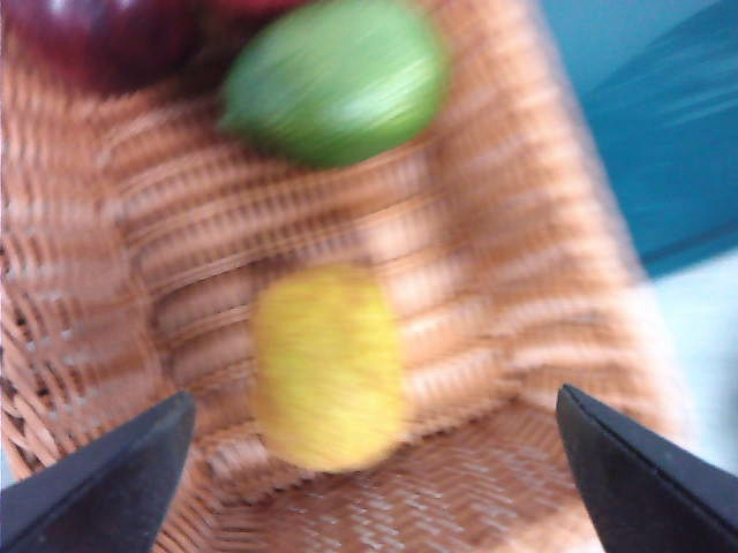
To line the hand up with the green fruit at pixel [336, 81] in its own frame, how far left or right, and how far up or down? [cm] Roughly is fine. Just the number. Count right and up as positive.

-2, 7

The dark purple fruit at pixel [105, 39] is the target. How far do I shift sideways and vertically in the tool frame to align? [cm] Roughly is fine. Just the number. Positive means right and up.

-9, 8

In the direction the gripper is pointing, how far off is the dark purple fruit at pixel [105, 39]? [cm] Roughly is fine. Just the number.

8

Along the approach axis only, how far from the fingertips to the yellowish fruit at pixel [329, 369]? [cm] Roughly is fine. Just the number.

4

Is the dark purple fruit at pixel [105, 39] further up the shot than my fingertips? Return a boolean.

True

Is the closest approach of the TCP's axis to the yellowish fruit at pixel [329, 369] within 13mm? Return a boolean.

False

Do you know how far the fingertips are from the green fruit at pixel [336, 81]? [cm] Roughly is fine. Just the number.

11

